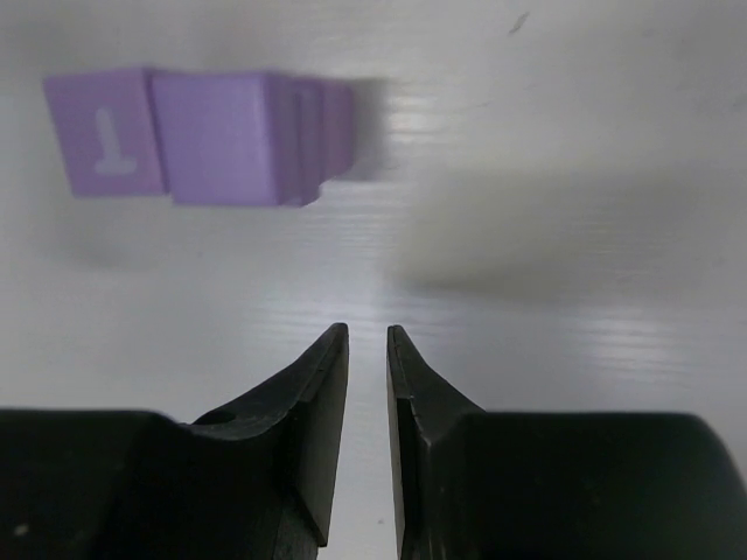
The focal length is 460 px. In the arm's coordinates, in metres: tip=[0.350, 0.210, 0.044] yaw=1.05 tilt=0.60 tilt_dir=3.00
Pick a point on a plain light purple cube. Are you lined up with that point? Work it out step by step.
Plain light purple cube: pixel (339, 93)
Spot straight below the gripper: (387, 304)
Error right in the image ≈ -0.011 m
Error up in the image ≈ 0.074 m
Image right, in the arm's axes = (cos(yaw), sin(yaw)) = (cos(1.05), sin(1.05)) = (0.498, 0.867)
Image up, in the arm's axes = (-sin(yaw), cos(yaw)) = (-0.867, 0.498)
Move = error right · image right + error up · image up = -0.011 · (0.498, 0.867) + 0.074 · (-0.867, 0.498) = (-0.070, 0.027) m
Target = tip + move = (0.350, 0.210) + (-0.070, 0.027) = (0.280, 0.237) m
Distance to move = √((-0.070)² + 0.027²) = 0.075 m
Lined up (within 0.02 m)? 0.075 ≥ 0.02, so no
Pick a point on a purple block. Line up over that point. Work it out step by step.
Purple block: pixel (102, 116)
Spot straight below the gripper: (387, 304)
Error right in the image ≈ -0.055 m
Error up in the image ≈ 0.068 m
Image right, in the arm's axes = (cos(yaw), sin(yaw)) = (cos(1.05), sin(1.05)) = (0.498, 0.867)
Image up, in the arm's axes = (-sin(yaw), cos(yaw)) = (-0.867, 0.498)
Move = error right · image right + error up · image up = -0.055 · (0.498, 0.867) + 0.068 · (-0.867, 0.498) = (-0.086, -0.014) m
Target = tip + move = (0.350, 0.210) + (-0.086, -0.014) = (0.264, 0.196) m
Distance to move = √((-0.086)² + (-0.014)²) = 0.087 m
Lined up to begin with (within 0.02 m)? 0.087 ≥ 0.02, so no
